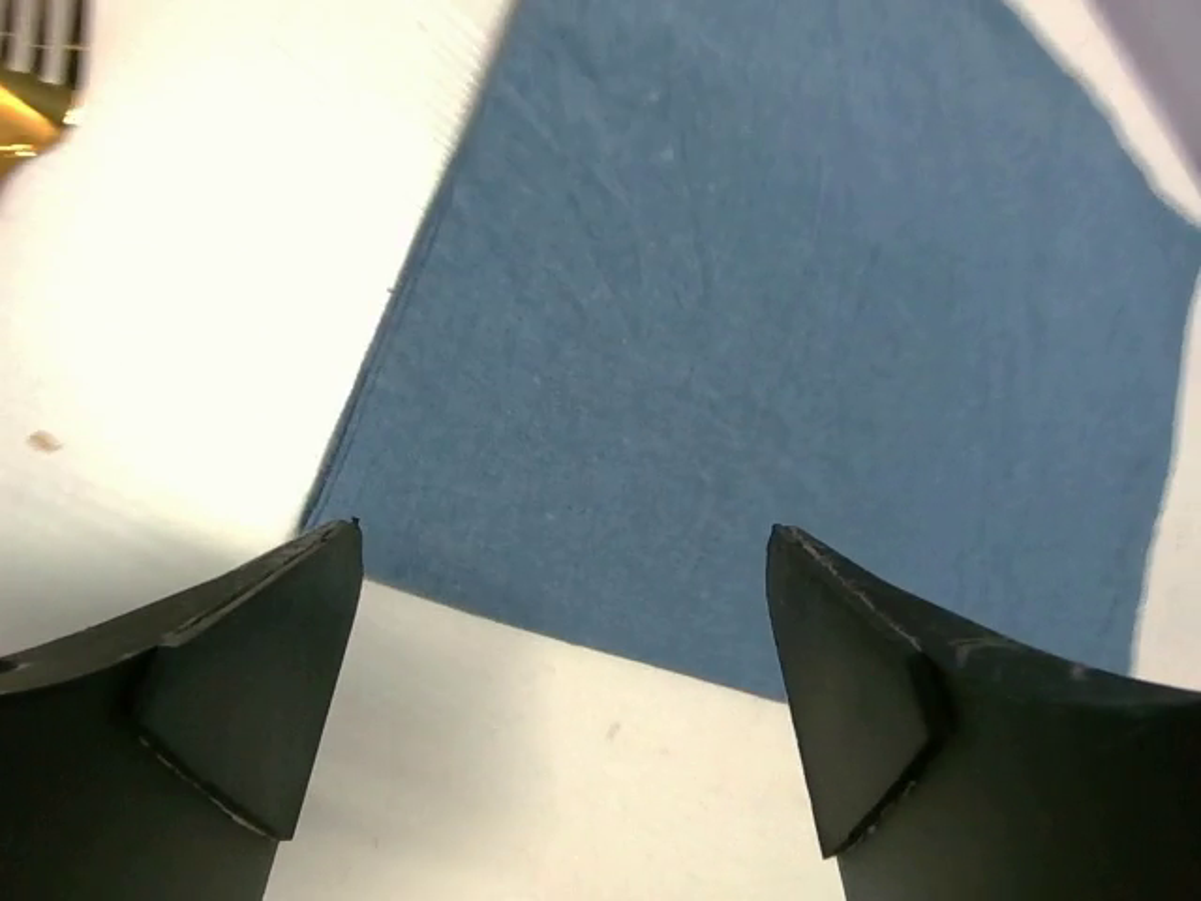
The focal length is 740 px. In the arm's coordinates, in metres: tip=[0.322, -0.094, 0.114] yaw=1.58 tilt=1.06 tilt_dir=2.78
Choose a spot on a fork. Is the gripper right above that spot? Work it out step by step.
Fork: at (44, 32)
Spot straight below the gripper: (406, 526)
Error right in the picture ~ -0.098 m
Error up in the picture ~ 0.127 m
Picture right, in the arm's axes = (cos(yaw), sin(yaw)) = (cos(1.58), sin(1.58)) = (-0.009, 1.000)
Picture up, in the arm's axes = (-sin(yaw), cos(yaw)) = (-1.000, -0.009)
Move = error right * picture right + error up * picture up = -0.098 * (-0.009, 1.000) + 0.127 * (-1.000, -0.009) = (-0.126, -0.099) m
Goal = tip + move = (0.322, -0.094) + (-0.126, -0.099) = (0.196, -0.193) m
Distance to move = sqrt((-0.126)**2 + (-0.099)**2) = 0.160 m
Lined up (within 0.02 m)? 0.160 >= 0.02, so no
